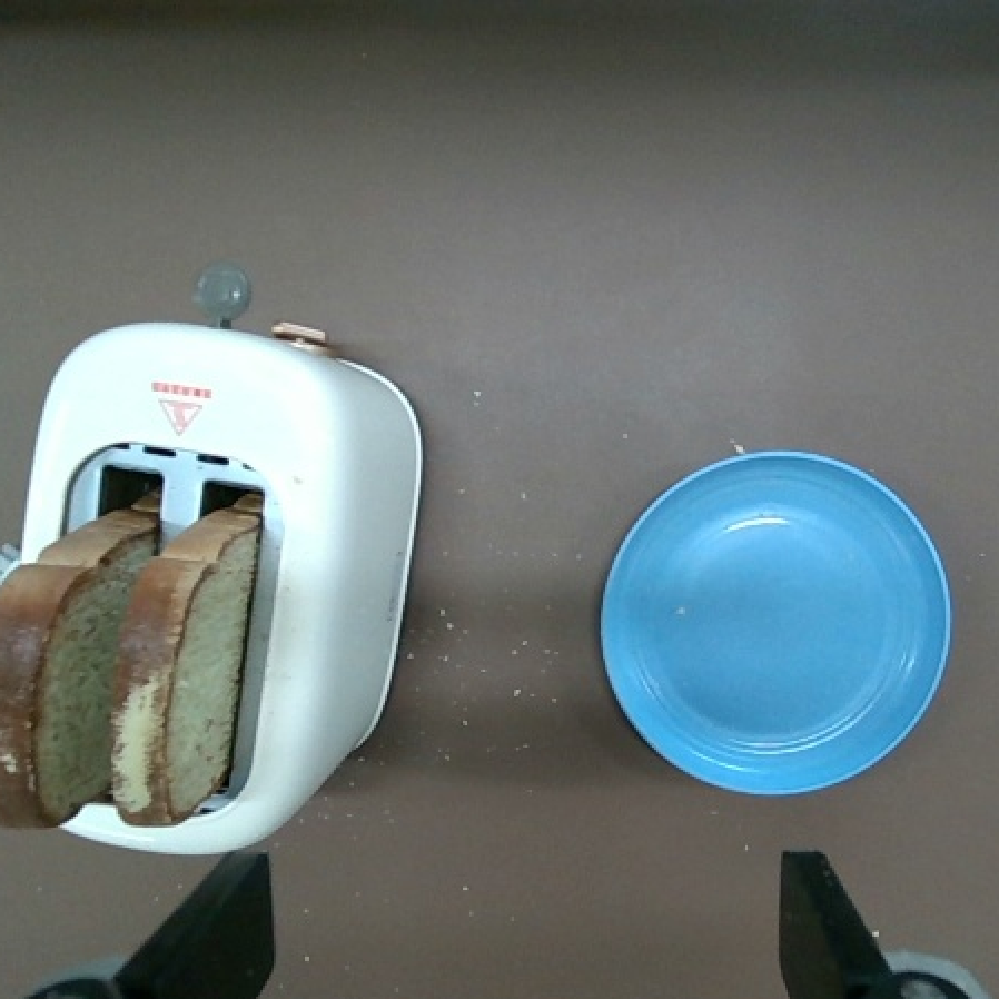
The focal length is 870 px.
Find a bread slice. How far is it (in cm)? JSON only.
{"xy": [188, 612], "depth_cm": 28.1}
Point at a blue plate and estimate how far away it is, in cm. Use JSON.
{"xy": [777, 610], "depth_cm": 50.4}
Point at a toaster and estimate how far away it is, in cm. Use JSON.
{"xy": [208, 417], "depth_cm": 33.9}
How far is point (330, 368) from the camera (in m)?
0.364
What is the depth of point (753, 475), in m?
0.487
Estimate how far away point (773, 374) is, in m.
0.499
